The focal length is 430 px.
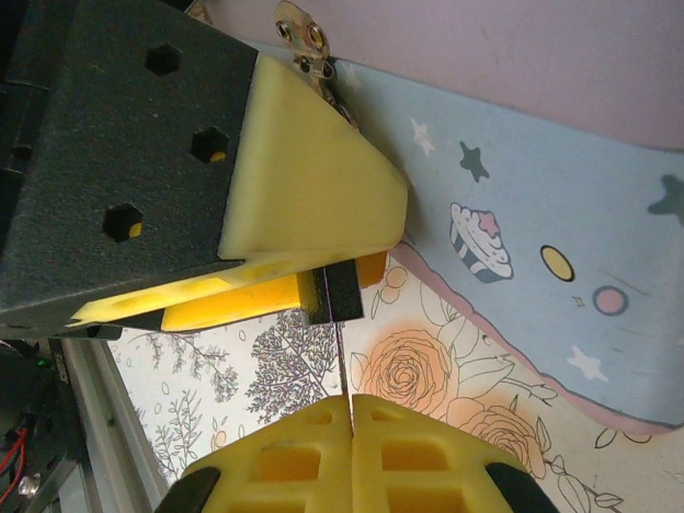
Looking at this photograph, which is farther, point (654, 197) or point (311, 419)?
point (311, 419)

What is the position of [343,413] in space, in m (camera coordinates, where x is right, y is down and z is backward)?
(0.000, 0.030, -0.080)

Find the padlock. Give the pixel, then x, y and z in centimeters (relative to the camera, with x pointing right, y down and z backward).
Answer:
(341, 289), at (0.0, 0.7, -9.1)

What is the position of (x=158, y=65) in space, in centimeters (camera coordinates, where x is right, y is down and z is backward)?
(-2.9, -3.0, -6.8)

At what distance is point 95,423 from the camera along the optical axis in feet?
0.92

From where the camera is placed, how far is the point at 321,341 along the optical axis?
0.641 ft

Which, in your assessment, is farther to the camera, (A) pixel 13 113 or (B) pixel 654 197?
(A) pixel 13 113

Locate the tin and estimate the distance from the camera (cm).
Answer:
[520, 211], 6.4 cm

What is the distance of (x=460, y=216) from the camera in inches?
3.11

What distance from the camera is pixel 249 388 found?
208 mm

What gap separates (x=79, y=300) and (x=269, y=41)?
0.07 metres

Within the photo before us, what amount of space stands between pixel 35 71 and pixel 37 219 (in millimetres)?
26

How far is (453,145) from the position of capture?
0.07 metres

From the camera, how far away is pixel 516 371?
0.14m

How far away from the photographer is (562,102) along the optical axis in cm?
4.9

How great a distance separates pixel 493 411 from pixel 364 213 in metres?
0.10

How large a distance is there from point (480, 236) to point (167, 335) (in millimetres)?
247

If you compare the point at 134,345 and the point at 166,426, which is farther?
the point at 134,345

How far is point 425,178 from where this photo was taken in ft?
0.27
